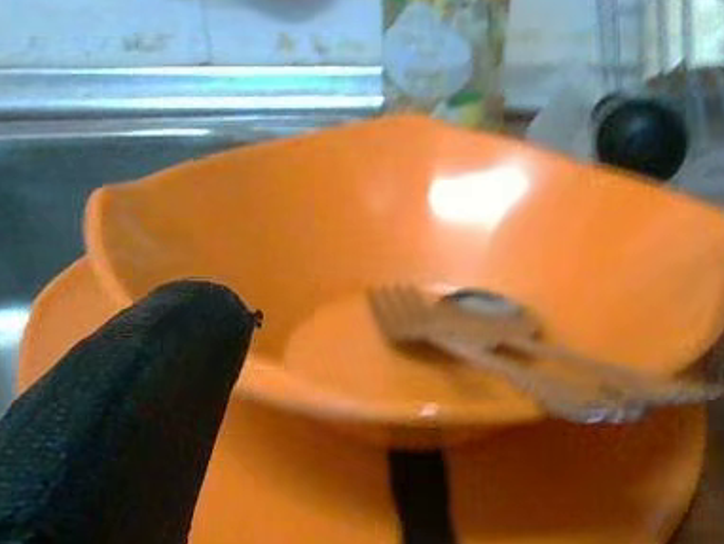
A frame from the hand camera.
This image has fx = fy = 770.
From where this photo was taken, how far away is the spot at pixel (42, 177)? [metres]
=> 0.56 m
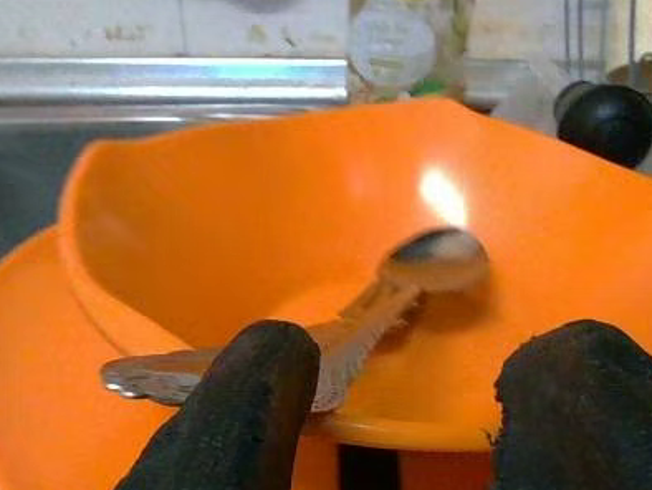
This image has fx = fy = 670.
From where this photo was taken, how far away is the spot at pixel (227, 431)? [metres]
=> 0.07 m
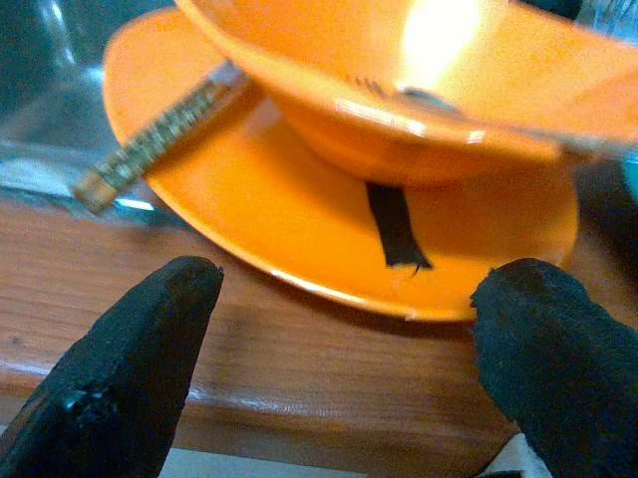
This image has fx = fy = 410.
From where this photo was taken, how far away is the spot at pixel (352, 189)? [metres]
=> 0.16 m
